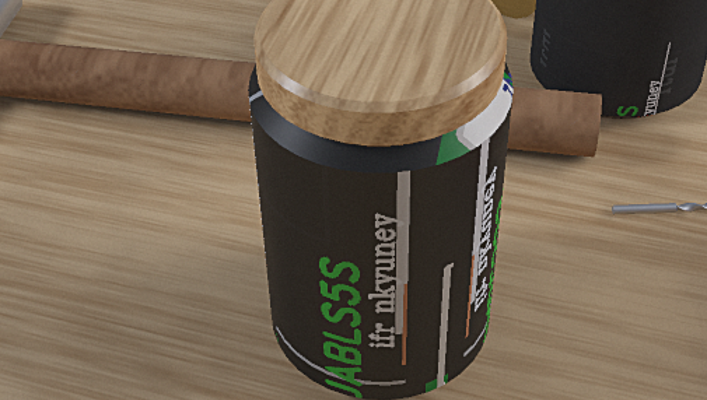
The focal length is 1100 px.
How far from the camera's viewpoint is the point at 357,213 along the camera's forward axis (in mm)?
300

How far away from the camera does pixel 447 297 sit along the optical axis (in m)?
0.331

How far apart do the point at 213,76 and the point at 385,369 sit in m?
0.162

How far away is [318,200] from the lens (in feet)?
0.988

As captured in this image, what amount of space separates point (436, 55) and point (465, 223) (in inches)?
2.01

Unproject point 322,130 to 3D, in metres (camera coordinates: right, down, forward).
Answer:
(-0.008, -0.018, 0.286)

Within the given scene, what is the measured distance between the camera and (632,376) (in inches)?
14.64

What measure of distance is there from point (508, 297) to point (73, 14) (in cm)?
26.3

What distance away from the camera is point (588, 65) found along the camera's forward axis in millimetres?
444

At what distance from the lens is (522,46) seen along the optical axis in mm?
501

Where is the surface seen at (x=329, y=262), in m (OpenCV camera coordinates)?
(-0.007, 0.018, 0.317)

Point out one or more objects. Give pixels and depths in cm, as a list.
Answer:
- jar [381, 172]: 28.8 cm

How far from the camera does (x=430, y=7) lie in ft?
1.006

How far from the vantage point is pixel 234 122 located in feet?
1.533
